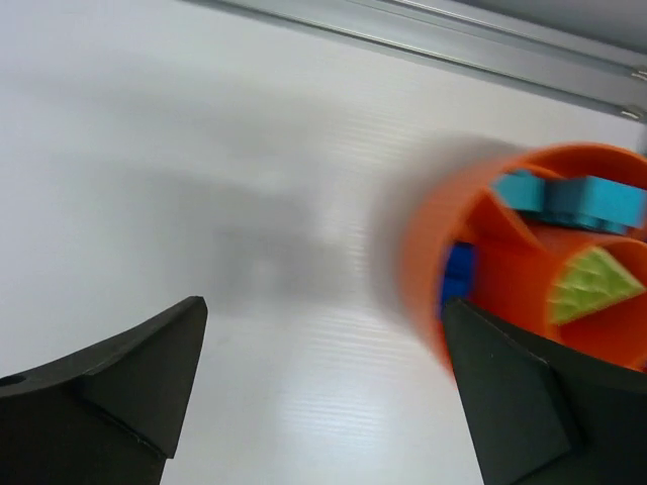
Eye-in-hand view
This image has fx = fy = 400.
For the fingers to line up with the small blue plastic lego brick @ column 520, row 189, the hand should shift 0.108 m to the right.
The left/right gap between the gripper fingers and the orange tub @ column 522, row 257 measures 0.098 m to the right.
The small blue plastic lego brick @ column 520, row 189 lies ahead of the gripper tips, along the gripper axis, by 0.085 m.
